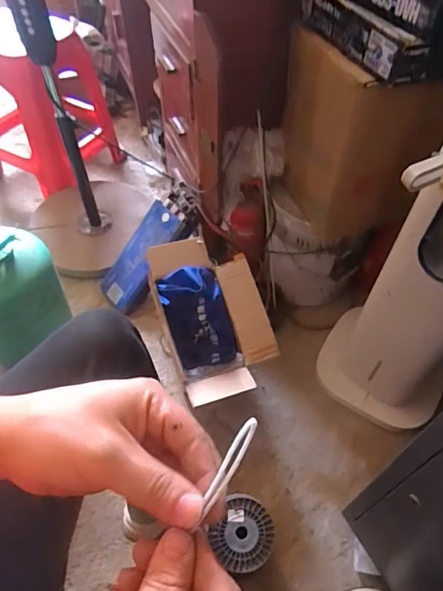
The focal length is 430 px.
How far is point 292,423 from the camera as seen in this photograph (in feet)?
3.56

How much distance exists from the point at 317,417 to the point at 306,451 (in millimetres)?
92

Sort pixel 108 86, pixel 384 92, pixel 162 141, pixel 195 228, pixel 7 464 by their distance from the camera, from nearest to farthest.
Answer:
pixel 7 464, pixel 384 92, pixel 195 228, pixel 162 141, pixel 108 86

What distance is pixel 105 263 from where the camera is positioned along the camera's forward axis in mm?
1367

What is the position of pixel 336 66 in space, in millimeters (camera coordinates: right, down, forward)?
(200, -394, 759)

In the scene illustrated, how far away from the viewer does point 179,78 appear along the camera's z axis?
1.06m

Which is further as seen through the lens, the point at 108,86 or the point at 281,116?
the point at 108,86

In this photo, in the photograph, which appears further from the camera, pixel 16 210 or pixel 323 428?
pixel 16 210

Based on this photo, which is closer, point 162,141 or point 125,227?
point 125,227

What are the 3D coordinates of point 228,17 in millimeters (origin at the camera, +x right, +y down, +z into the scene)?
(17, -596, 964)

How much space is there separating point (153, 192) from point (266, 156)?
0.66m

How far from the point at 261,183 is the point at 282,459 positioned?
676mm

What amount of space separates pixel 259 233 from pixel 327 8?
0.54 m

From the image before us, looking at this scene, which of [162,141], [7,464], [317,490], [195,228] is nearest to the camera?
[7,464]

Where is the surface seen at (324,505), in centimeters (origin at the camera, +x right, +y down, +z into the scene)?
(23.3, 47.5, 95.1)

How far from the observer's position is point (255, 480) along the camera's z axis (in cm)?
99.9

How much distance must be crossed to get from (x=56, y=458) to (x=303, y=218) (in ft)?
3.15

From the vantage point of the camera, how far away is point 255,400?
108.7 cm

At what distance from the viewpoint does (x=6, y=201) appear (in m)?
1.60

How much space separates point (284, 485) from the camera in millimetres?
981

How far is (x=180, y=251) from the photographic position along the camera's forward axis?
1060mm

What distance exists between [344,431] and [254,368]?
0.922 feet

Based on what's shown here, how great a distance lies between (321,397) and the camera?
3.694 feet
